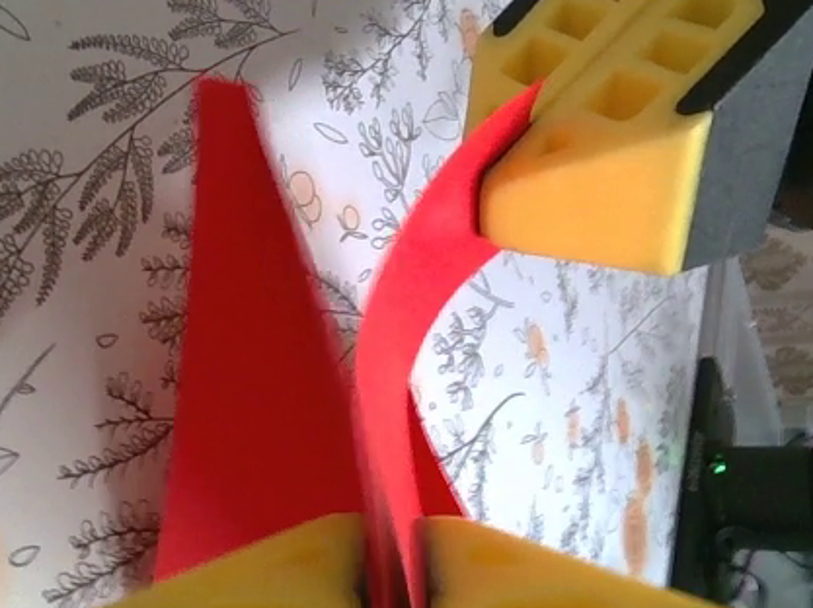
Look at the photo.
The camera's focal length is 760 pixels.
Right now, the red paper at [273, 455] is 7 centimetres from the gripper tips.
